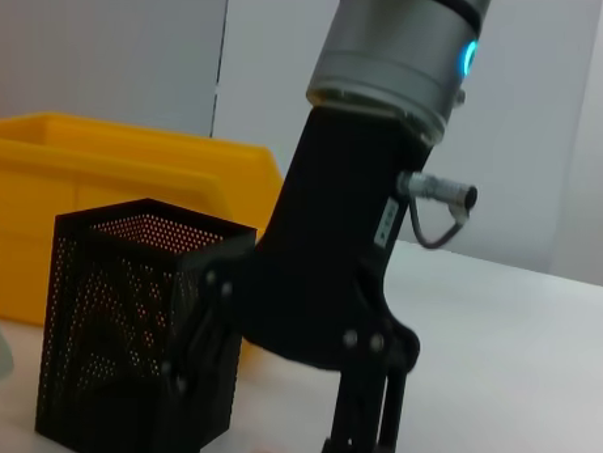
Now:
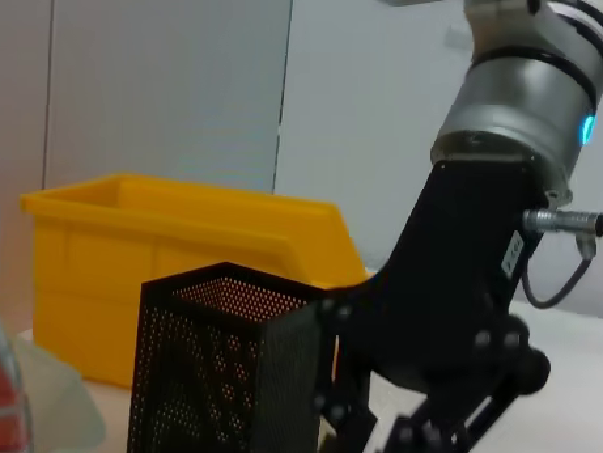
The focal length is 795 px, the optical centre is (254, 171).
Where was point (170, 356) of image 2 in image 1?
[83, 289]
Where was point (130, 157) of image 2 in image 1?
[57, 97]
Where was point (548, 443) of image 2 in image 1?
[464, 383]
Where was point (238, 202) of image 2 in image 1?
[167, 144]
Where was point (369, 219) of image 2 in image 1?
hidden
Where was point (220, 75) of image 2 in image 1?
[155, 17]
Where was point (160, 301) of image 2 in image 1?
[72, 233]
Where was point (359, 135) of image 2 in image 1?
[296, 85]
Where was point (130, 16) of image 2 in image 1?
out of view
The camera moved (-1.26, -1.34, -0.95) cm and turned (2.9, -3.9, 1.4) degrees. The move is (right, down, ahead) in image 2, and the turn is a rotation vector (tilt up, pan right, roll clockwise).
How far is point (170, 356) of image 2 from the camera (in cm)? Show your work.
In image 1: (83, 289)
Lens distortion: small
With the camera's turn undone = (83, 289) rotated by (-2.9, 3.9, -1.4) degrees = (141, 332)
Parallax in x = 141 - 170 = -29 px
Pixels from centre = 141 - 254 = -113 px
Depth = (focal length * move right - pixels from centre * move ahead) / parallax = (795 * (-1.26) - (-113) * (-0.95)) / (-29) = (-1001.7 - 107.35) / (-29) = -1109.05 / (-29) = 38.2 cm
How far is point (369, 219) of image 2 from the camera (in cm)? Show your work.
In image 1: hidden, so can't triangulate
Estimated depth: about 93.9 cm
